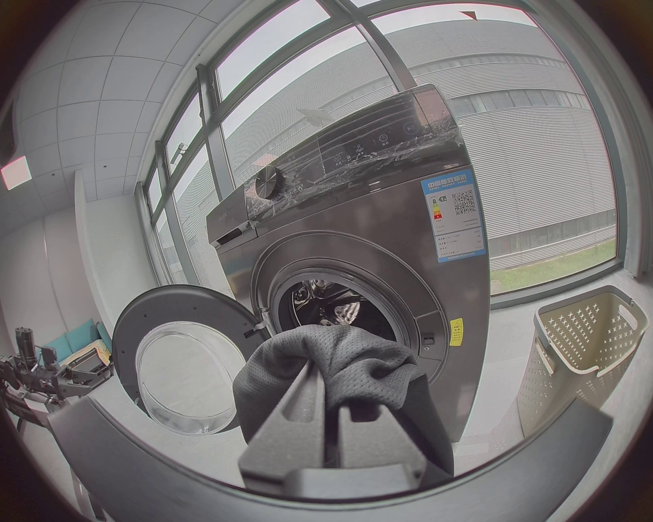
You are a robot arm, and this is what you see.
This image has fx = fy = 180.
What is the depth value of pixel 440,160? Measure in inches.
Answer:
approximately 6.9 in
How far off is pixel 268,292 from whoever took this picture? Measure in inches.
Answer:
approximately 15.9 in
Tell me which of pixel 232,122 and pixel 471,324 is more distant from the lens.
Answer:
pixel 232,122
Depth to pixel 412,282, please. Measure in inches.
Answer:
approximately 9.6 in
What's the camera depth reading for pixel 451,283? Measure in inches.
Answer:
approximately 8.4 in
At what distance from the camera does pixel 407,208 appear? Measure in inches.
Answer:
approximately 8.3 in
